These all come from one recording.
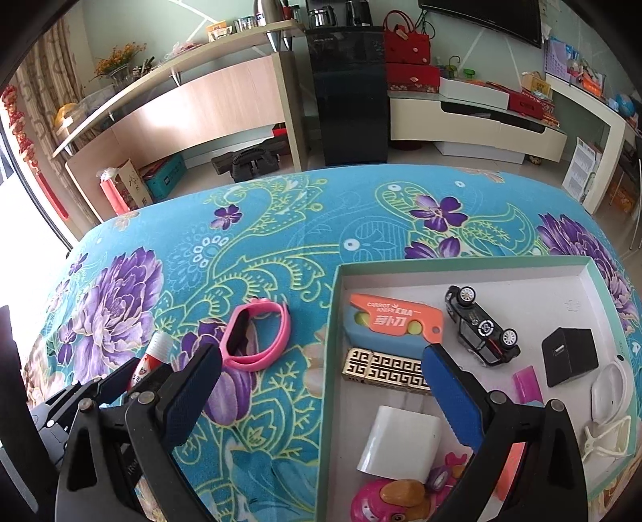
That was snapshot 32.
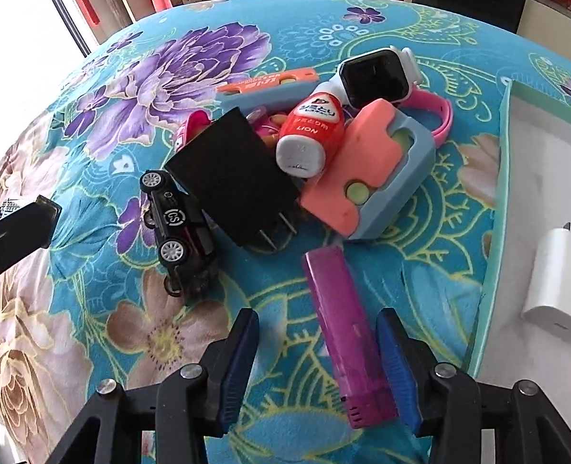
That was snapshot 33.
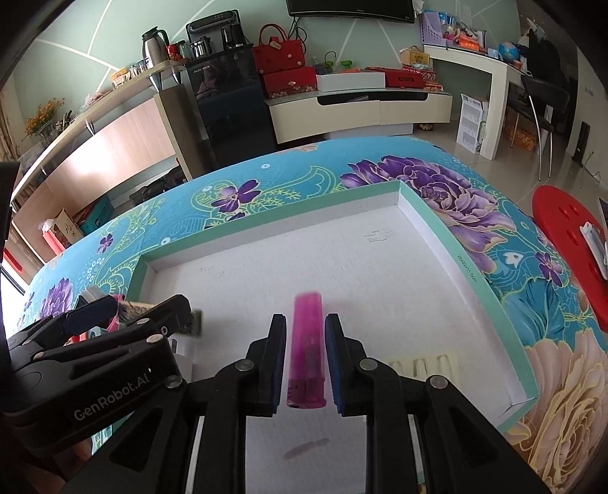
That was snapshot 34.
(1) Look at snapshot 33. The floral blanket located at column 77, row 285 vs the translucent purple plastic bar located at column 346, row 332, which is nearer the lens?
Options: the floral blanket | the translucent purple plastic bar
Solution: the translucent purple plastic bar
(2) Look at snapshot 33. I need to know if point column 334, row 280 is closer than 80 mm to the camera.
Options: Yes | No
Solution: No
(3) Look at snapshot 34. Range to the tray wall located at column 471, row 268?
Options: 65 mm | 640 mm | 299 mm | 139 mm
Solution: 139 mm
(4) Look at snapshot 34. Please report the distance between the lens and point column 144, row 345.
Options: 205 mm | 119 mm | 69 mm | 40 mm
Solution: 69 mm
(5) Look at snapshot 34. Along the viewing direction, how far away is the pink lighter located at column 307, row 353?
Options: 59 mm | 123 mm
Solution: 123 mm
